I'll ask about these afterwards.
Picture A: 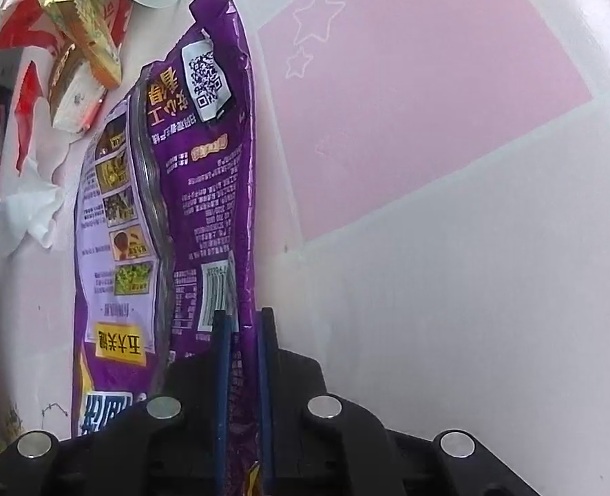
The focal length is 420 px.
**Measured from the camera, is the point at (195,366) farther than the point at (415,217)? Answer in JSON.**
{"result": false}

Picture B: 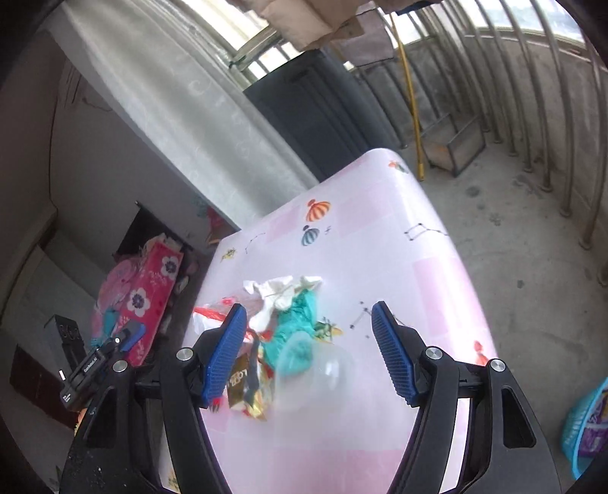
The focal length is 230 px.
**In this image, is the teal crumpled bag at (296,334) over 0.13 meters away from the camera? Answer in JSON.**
{"result": true}

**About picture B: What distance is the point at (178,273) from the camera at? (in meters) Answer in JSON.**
{"result_m": 2.132}

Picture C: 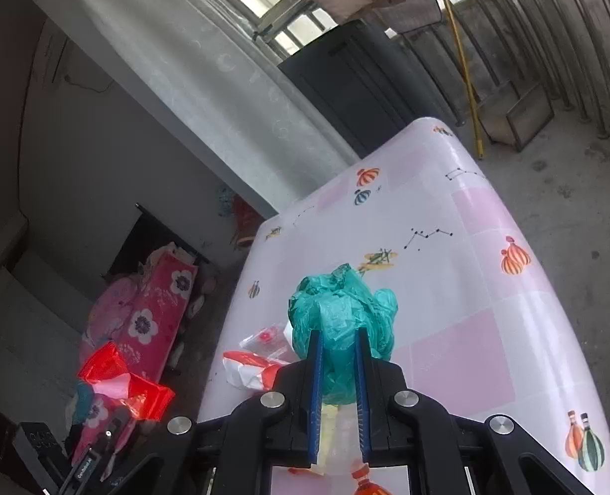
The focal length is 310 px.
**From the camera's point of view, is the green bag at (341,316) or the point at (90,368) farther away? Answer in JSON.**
{"result": "point at (90,368)"}

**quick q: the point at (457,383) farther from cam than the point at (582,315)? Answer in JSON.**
{"result": false}

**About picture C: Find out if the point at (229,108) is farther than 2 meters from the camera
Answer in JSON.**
{"result": false}

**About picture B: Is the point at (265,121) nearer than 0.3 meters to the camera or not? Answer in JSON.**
{"result": false}

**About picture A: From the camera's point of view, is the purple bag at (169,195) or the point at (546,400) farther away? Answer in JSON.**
{"result": "purple bag at (169,195)"}

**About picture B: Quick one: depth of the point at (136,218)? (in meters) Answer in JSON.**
{"result_m": 1.982}

